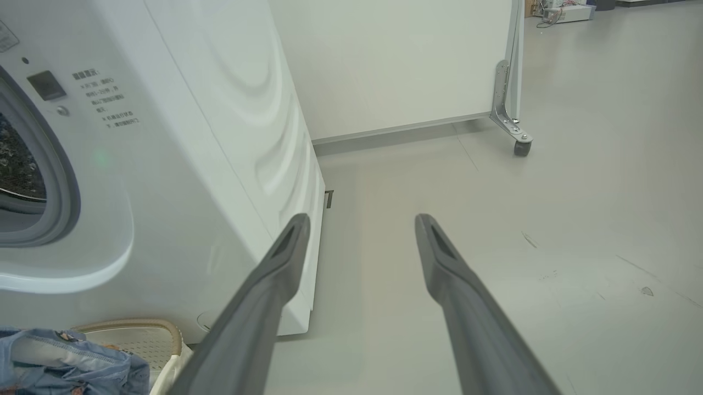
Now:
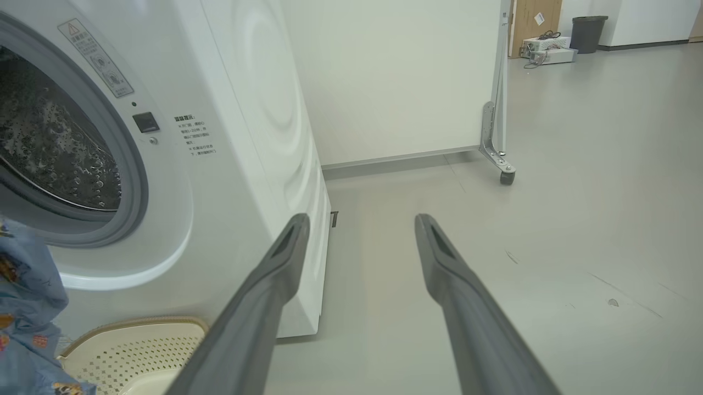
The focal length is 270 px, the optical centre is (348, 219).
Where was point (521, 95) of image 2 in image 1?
[534, 56]
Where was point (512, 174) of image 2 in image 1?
[528, 144]
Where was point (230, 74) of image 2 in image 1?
[155, 12]
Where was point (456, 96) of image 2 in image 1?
[465, 54]
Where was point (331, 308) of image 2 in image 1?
[324, 302]
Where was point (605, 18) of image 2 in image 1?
out of view
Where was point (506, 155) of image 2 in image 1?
[520, 122]
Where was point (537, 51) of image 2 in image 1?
[551, 9]
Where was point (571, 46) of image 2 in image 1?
[588, 2]
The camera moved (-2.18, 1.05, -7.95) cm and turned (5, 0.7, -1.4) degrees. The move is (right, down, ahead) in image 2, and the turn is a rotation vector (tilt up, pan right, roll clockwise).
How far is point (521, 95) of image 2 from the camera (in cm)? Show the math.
Same point in image 1: (534, 56)
Lens distortion: too large to triangulate
Depth by eye: about 157.0 cm
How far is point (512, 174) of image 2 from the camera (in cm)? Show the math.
Same point in image 1: (528, 144)
Lens distortion: small
Without the rotation = (528, 144) rotated by (-5, -0.7, 1.4) degrees = (521, 174)
Parallax in x = 521 - 512 = 9 px, too small to triangulate
Depth by eye: about 81.1 cm
